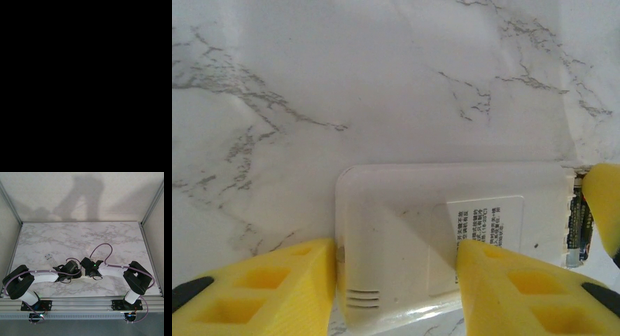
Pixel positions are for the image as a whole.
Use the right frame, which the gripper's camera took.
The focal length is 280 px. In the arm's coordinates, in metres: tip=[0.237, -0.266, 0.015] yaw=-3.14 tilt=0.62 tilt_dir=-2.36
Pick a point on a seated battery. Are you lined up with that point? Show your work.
Seated battery: at (578, 226)
Spot straight below the gripper: (397, 252)
Offset right in the picture ~ 0.086 m
Offset up in the picture ~ 0.001 m
Picture right, in the arm's axes = (cos(yaw), sin(yaw)) = (cos(-3.14), sin(-3.14)) = (-1.000, -0.002)
Picture up, in the arm's axes = (-sin(yaw), cos(yaw)) = (0.002, -1.000)
Move = offset right * picture right + offset up * picture up = 0.086 * (-1.000, -0.002) + 0.001 * (0.002, -1.000) = (-0.086, -0.001) m
Target = tip + move = (0.237, -0.266) + (-0.086, -0.001) = (0.151, -0.267) m
Distance to move = sqrt((-0.086)**2 + (-0.001)**2) = 0.086 m
Lined up (within 0.02 m)? 0.086 >= 0.02, so no
